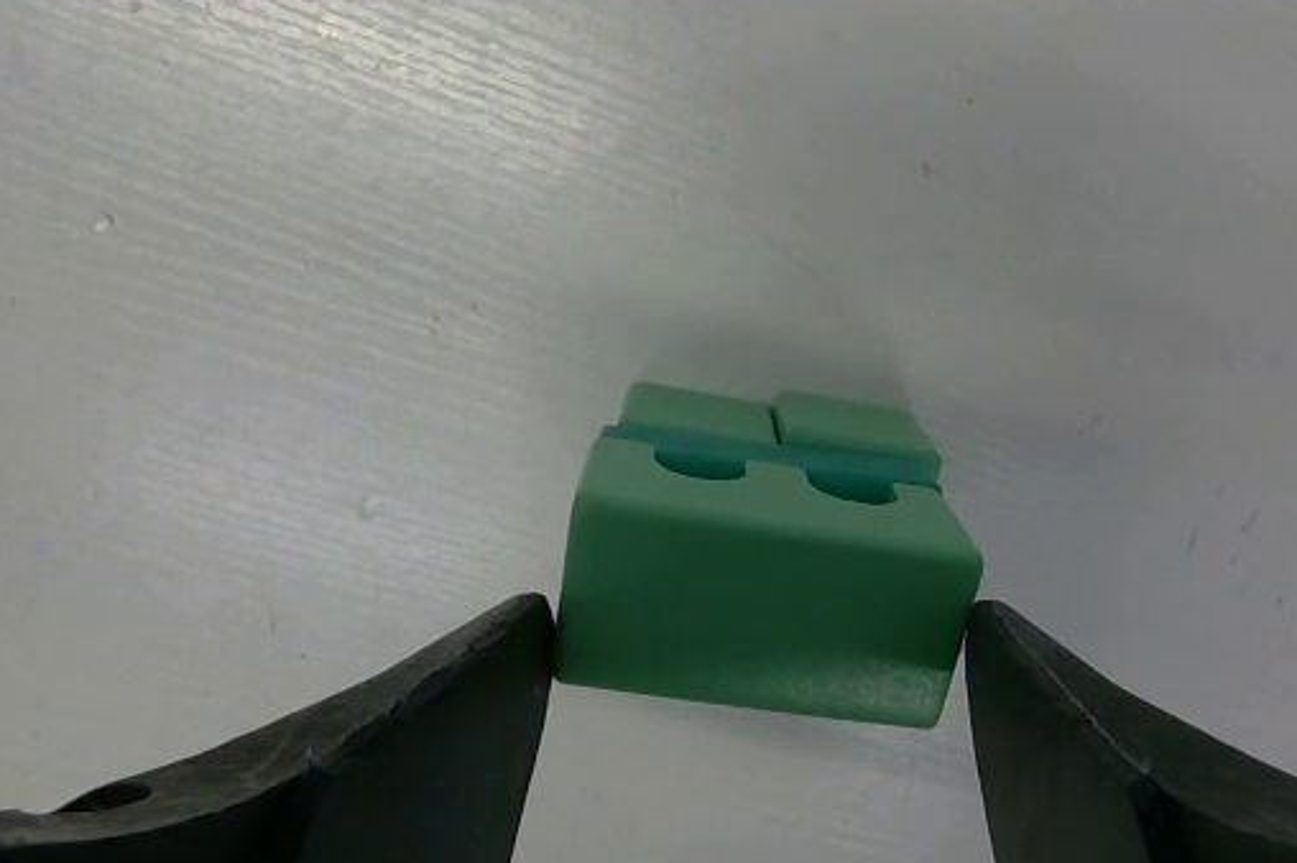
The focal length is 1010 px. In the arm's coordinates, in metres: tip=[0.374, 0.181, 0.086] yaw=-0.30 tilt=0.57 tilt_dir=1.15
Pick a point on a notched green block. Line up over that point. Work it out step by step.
Notched green block: at (751, 588)
Where the gripper would land: (754, 621)
Offset right in the image ≈ 0.000 m
Offset up in the image ≈ 0.007 m
Image right, in the arm's axes = (cos(yaw), sin(yaw)) = (cos(-0.30), sin(-0.30)) = (0.955, -0.296)
Image up, in the arm's axes = (-sin(yaw), cos(yaw)) = (0.296, 0.955)
Move = offset right × image right + offset up × image up = 0.000 × (0.955, -0.296) + 0.007 × (0.296, 0.955) = (0.002, 0.007) m
Goal = tip + move = (0.374, 0.181) + (0.002, 0.007) = (0.376, 0.188) m
Distance to move = √(0.002² + 0.007²) = 0.007 m
Lined up to begin with (within 0.02 m)? 0.007 < 0.02, so yes
